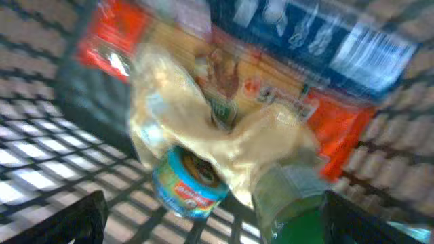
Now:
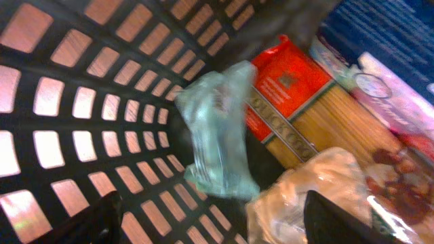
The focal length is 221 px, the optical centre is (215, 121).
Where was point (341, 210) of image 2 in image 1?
on the gripper
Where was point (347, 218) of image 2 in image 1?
on the gripper
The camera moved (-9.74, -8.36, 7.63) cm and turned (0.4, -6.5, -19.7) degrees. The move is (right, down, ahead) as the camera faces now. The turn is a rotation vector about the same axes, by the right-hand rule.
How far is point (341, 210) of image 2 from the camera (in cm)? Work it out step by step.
In image 1: it moves with the camera, so can't triangulate
Depth by eye: about 7.4 cm
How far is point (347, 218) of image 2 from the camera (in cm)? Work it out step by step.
In image 1: it moves with the camera, so can't triangulate
Depth by eye: about 6.9 cm
